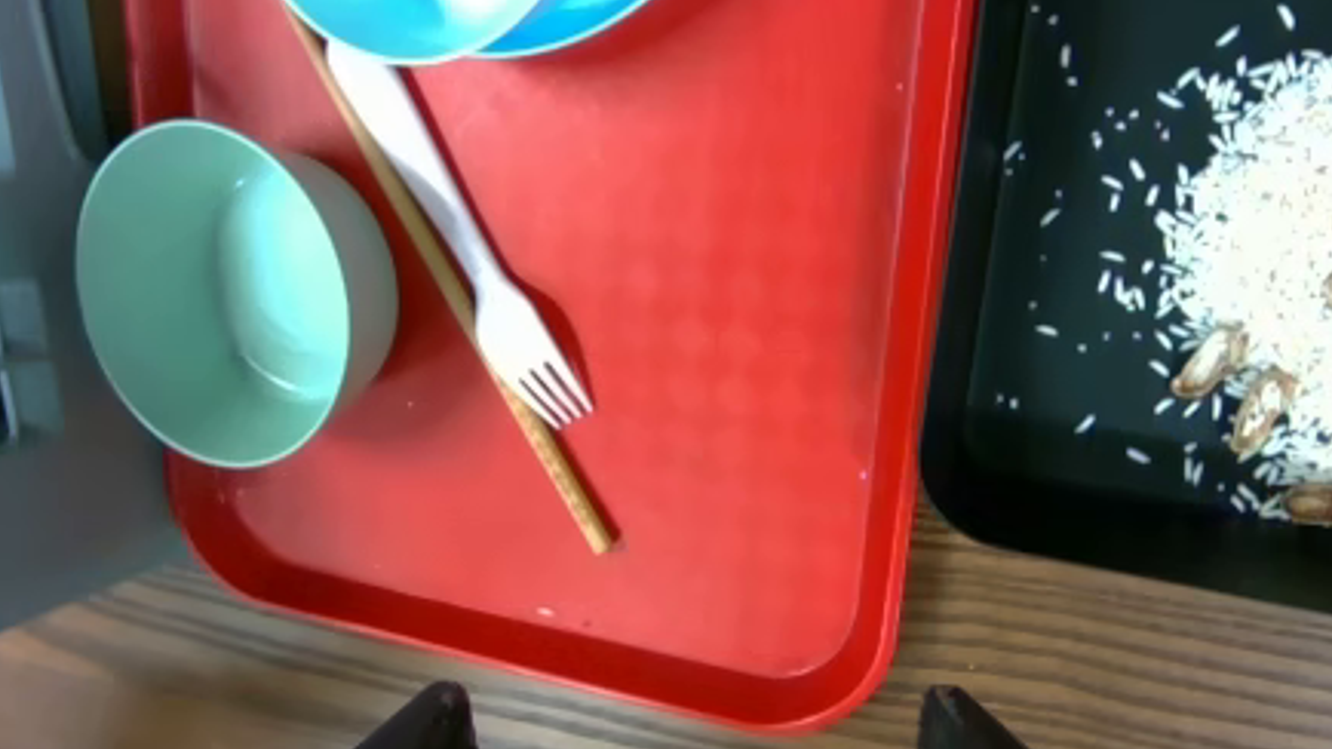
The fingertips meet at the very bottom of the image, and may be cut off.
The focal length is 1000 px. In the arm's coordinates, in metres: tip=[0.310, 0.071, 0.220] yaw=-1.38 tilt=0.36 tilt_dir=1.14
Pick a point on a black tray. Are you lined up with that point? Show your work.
Black tray: at (1041, 489)
Where the gripper would land: (915, 330)
Error right in the picture ≈ 0.041 m
Error up in the picture ≈ -0.049 m
Picture right, in the arm's axes = (cos(yaw), sin(yaw)) = (cos(-1.38), sin(-1.38)) = (0.190, -0.982)
Picture up, in the arm's axes = (-sin(yaw), cos(yaw)) = (0.982, 0.190)
Move = error right * picture right + error up * picture up = 0.041 * (0.190, -0.982) + (-0.049) * (0.982, 0.190) = (-0.040, -0.050) m
Target = tip + move = (0.310, 0.071) + (-0.040, -0.050) = (0.270, 0.021) m
Distance to move = sqrt((-0.040)^2 + (-0.050)^2) = 0.064 m
Lined up (within 0.02 m)? 0.064 >= 0.02, so no
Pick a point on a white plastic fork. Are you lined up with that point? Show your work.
White plastic fork: at (514, 342)
Where the gripper would land: (915, 330)
Error right in the picture ≈ -0.136 m
Error up in the picture ≈ -0.012 m
Picture right, in the arm's axes = (cos(yaw), sin(yaw)) = (cos(-1.38), sin(-1.38)) = (0.190, -0.982)
Picture up, in the arm's axes = (-sin(yaw), cos(yaw)) = (0.982, 0.190)
Move = error right * picture right + error up * picture up = -0.136 * (0.190, -0.982) + (-0.012) * (0.982, 0.190) = (-0.038, 0.131) m
Target = tip + move = (0.310, 0.071) + (-0.038, 0.131) = (0.272, 0.202) m
Distance to move = sqrt((-0.038)^2 + 0.131^2) = 0.136 m
Lined up (within 0.02 m)? 0.136 >= 0.02, so no
